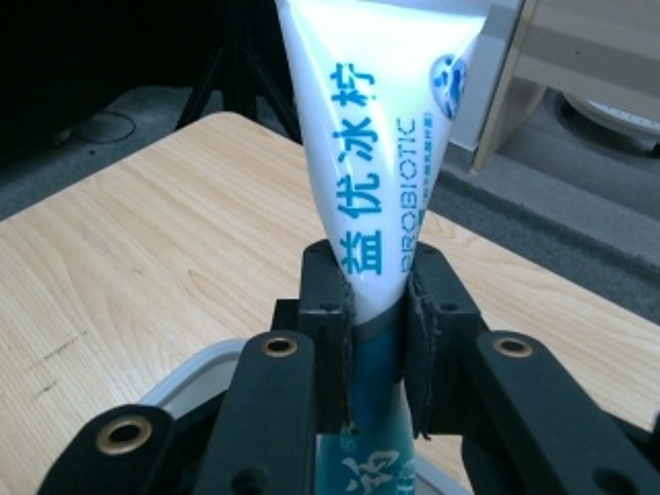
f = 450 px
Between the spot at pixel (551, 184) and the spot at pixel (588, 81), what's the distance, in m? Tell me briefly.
Around 0.37 m, point to point.
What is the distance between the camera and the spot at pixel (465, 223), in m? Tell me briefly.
Maybe 1.28 m.
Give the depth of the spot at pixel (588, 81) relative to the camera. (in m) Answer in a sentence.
The depth is 1.12 m.
